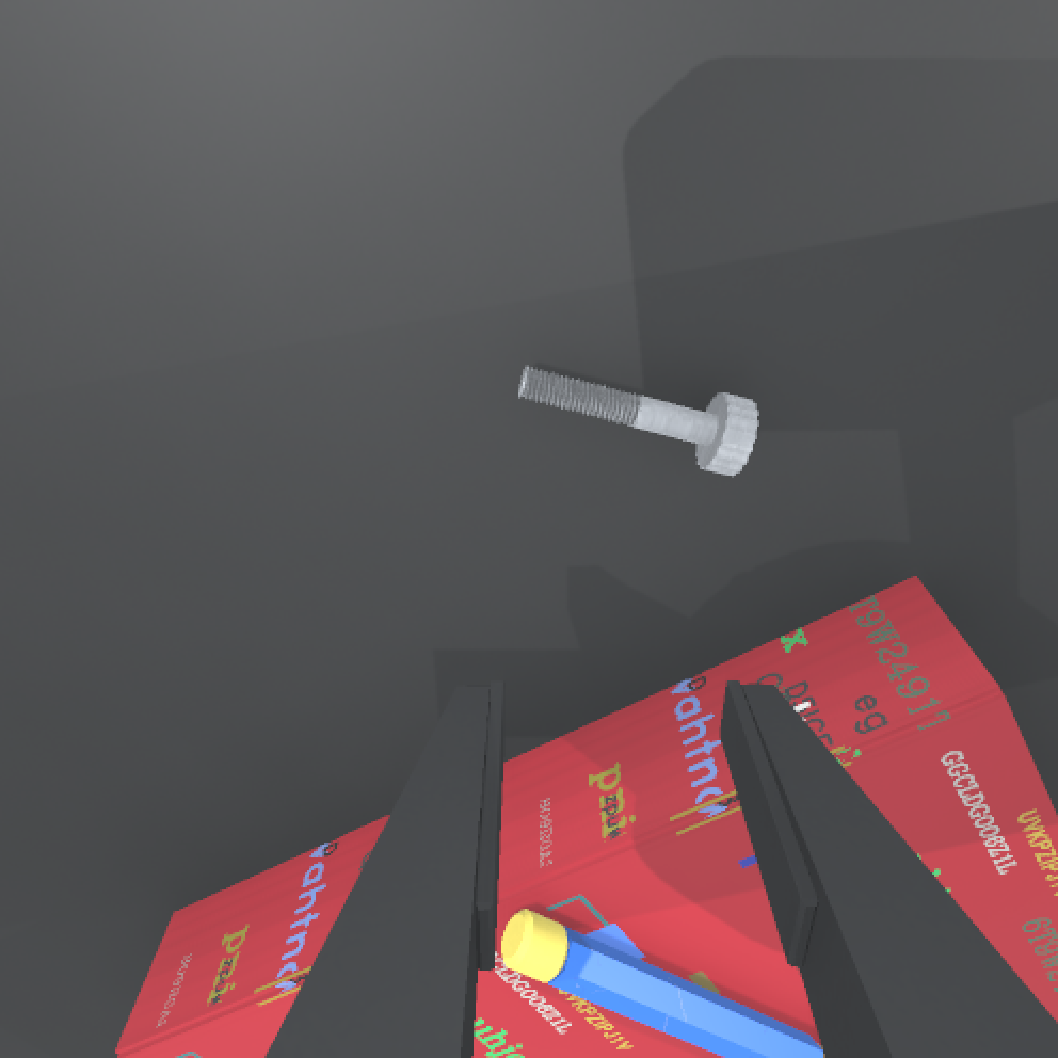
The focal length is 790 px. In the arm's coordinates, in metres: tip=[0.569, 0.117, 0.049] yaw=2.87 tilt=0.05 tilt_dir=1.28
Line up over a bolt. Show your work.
Bolt: pixel (713, 429)
Where the gripper would land: (590, 517)
Error right in the image ≈ 0.016 m
Error up in the image ≈ 0.020 m
Image right, in the arm's axes = (cos(yaw), sin(yaw)) = (cos(2.87), sin(2.87)) = (-0.963, 0.268)
Image up, in the arm's axes = (-sin(yaw), cos(yaw)) = (-0.268, -0.963)
Move = error right · image right + error up · image up = 0.016 · (-0.963, 0.268) + 0.020 · (-0.268, -0.963) = (-0.021, -0.015) m
New position = tip + move = (0.569, 0.117) + (-0.021, -0.015) = (0.548, 0.102) m
Distance to move = √((-0.021)² + (-0.015)²) = 0.026 m
Already lined up (within 0.02 m)? 0.026 ≥ 0.02, so no
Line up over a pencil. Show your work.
Pencil: pixel (645, 992)
Where the gripper would land: (590, 517)
Error right in the image ≈ 0.010 m
Error up in the image ≈ -0.072 m
Image right, in the arm's axes = (cos(yaw), sin(yaw)) = (cos(2.87), sin(2.87)) = (-0.963, 0.268)
Image up, in the arm's axes = (-sin(yaw), cos(yaw)) = (-0.268, -0.963)
Move = error right · image right + error up · image up = 0.010 · (-0.963, 0.268) + (-0.072) · (-0.268, -0.963) = (0.010, 0.072) m
New position = tip + move = (0.569, 0.117) + (0.010, 0.072) = (0.579, 0.189) m
Distance to move = √(0.010² + 0.072²) = 0.073 m
Already lined up (within 0.02 m)? 0.073 ≥ 0.02, so no
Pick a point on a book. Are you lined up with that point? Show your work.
Book: pixel (681, 858)
Where the gripper would land: (590, 517)
Error right in the image ≈ 0.014 m
Error up in the image ≈ -0.047 m
Image right, in the arm's axes = (cos(yaw), sin(yaw)) = (cos(2.87), sin(2.87)) = (-0.963, 0.268)
Image up, in the arm's axes = (-sin(yaw), cos(yaw)) = (-0.268, -0.963)
Move = error right · image right + error up · image up = 0.014 · (-0.963, 0.268) + (-0.047) · (-0.268, -0.963) = (-0.001, 0.049) m
New position = tip + move = (0.569, 0.117) + (-0.001, 0.049) = (0.568, 0.166) m
Distance to move = √((-0.001)² + 0.049²) = 0.049 m
Lined up (within 0.02 m)? 0.049 ≥ 0.02, so no
